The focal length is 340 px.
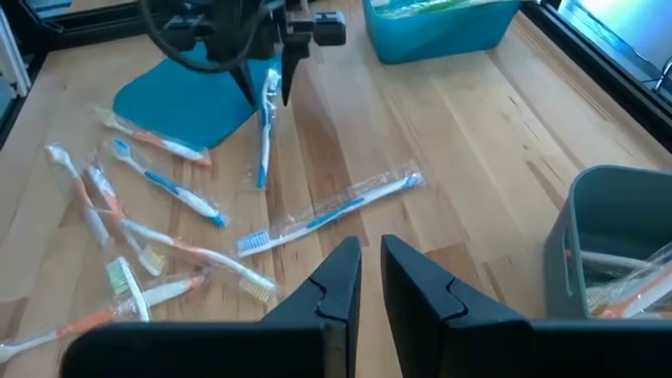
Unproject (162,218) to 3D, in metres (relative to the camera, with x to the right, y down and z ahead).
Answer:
(-0.181, 0.031, 0.338)

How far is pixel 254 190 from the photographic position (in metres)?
0.351

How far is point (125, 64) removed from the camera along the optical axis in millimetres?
494

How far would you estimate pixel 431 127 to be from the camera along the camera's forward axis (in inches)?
15.13

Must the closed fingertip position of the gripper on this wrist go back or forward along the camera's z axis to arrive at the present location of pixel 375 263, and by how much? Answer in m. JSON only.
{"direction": "forward", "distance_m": 0.189}

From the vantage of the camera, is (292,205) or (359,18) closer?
(292,205)

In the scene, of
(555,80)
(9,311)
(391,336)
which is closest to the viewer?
(391,336)

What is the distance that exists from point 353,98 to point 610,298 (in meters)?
0.316

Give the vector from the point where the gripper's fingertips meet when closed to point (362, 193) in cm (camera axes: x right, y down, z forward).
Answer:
(0.9, -1.3, 23.1)

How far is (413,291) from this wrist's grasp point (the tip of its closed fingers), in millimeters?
38

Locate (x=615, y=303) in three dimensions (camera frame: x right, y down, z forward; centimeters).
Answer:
(18.2, 7.7, 22.4)

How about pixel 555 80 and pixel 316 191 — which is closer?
pixel 316 191

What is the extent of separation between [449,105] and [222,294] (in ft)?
1.042

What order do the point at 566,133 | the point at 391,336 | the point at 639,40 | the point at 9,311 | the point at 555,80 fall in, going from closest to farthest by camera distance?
the point at 391,336, the point at 9,311, the point at 566,133, the point at 555,80, the point at 639,40

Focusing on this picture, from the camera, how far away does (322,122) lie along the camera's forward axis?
40.0 cm

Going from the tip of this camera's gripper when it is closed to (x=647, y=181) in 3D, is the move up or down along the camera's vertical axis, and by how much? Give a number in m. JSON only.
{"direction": "up", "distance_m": 0.024}

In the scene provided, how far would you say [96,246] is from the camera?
0.325 m

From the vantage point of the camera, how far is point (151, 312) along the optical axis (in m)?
0.283

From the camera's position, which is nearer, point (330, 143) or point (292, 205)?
point (292, 205)

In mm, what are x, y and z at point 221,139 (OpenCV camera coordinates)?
(-141, -57, 393)

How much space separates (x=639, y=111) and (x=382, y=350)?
0.373 meters

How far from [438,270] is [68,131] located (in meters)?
0.507

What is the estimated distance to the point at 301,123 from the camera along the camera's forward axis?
1.316 ft

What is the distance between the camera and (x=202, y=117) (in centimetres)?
41.7

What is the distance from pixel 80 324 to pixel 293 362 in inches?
13.31

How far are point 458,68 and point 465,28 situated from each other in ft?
0.156

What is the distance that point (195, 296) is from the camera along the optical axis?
0.291 m
